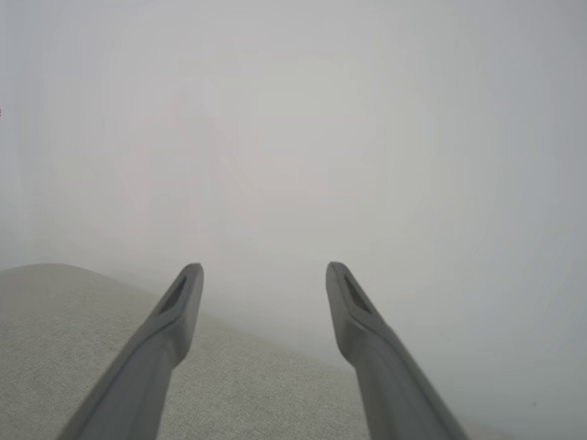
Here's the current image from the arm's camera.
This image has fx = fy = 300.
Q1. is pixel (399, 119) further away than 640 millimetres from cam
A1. No

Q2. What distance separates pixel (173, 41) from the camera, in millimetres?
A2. 514 millimetres

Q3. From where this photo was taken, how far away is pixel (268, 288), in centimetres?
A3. 54.9 centimetres

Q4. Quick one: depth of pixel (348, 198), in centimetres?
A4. 47.9 centimetres

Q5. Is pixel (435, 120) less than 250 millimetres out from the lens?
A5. No

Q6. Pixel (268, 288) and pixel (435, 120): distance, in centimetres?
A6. 36.7 centimetres

